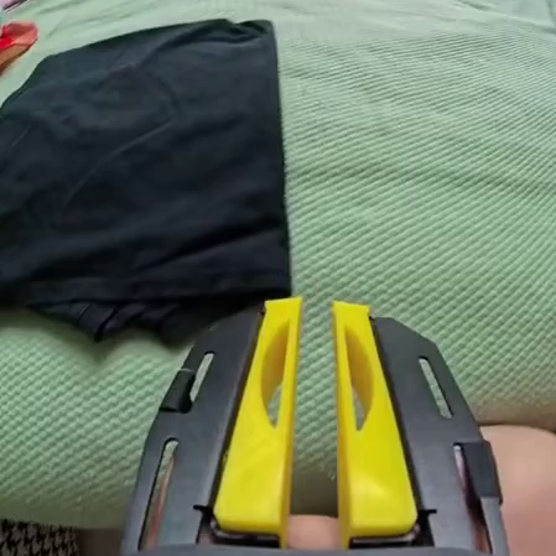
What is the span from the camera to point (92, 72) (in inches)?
15.22

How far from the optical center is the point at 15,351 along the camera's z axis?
0.848ft

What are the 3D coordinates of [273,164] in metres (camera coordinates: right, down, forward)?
(-0.006, -0.109, 0.325)

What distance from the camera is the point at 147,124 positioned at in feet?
1.09

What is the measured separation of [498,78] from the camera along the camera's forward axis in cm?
43.4

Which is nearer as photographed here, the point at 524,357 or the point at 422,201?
the point at 524,357

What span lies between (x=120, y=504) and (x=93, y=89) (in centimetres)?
44.4

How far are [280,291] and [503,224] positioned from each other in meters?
0.25

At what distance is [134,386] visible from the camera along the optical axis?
0.819ft

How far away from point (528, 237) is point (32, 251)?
19.25 inches

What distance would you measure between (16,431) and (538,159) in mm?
640

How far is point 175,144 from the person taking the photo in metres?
0.32

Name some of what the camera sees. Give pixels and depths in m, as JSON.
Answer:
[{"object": "black short sleeve", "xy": [118, 178], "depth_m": 0.305}]

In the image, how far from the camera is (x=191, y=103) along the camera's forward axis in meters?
0.35

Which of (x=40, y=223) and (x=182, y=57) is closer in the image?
(x=40, y=223)

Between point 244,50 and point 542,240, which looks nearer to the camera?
point 542,240

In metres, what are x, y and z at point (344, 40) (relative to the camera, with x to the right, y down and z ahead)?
(0.086, -0.346, 0.437)

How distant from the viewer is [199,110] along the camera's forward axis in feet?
1.13
